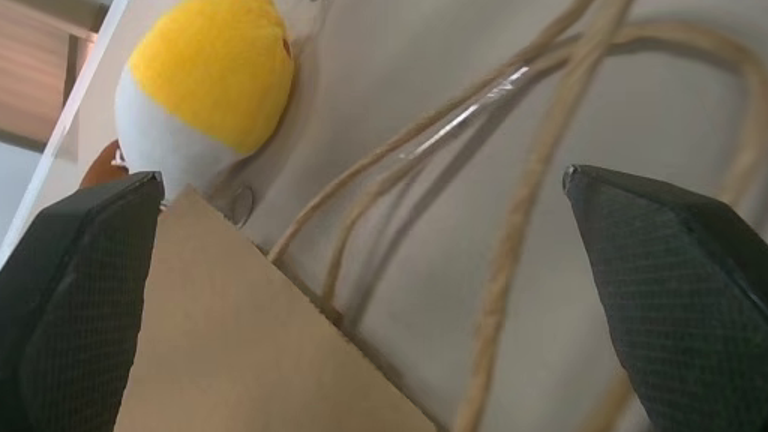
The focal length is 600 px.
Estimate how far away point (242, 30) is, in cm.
23.5
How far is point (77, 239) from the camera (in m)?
0.07
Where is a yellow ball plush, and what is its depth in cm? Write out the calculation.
Pixel: (204, 83)
Endpoints: (121, 151), (283, 25)
Span in the image = sqrt((283 - 121)**2 + (151 - 25)**2) = 205 px
Actual span ~ 8.5 cm
Depth = focal length * actual span / span in the image = 600 * 8.5 / 205 = 24.9 cm
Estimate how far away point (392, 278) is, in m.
0.16
